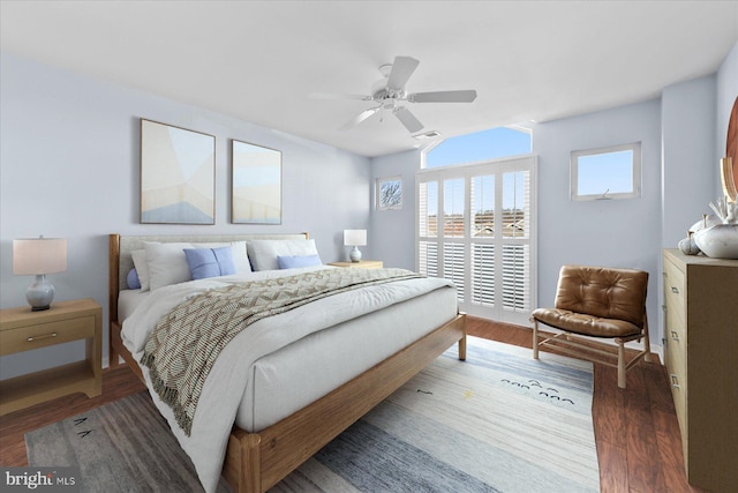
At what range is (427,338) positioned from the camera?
2.32 m

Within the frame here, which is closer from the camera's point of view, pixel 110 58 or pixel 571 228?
pixel 110 58

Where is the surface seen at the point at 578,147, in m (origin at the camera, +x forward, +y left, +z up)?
(3.54, -2.32, 1.10)

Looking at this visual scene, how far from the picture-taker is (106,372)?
2.67m

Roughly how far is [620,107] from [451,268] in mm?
2579

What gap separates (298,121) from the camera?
3732 millimetres

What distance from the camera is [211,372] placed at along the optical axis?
1.35 meters

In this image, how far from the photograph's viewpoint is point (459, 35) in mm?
2082

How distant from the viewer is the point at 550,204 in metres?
3.74

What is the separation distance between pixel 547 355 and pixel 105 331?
13.2ft

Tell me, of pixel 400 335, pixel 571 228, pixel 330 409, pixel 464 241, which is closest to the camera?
pixel 330 409

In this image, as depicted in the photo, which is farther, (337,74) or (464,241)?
(464,241)

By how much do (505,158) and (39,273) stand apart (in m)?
4.54

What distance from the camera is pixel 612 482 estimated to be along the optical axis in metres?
1.52

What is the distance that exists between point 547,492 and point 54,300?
11.7 ft

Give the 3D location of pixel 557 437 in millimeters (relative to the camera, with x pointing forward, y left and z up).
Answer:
(1852, -1096, -1106)

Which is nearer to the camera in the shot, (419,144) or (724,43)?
(724,43)

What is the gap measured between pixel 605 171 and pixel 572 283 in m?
1.32

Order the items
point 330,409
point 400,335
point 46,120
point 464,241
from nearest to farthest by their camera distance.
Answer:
point 330,409
point 400,335
point 46,120
point 464,241

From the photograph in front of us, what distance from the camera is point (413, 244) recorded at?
16.4 feet

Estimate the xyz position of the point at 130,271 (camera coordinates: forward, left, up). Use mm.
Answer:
(2809, 2100, -224)

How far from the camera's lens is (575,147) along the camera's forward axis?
355cm

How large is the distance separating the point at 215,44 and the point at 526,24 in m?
2.05
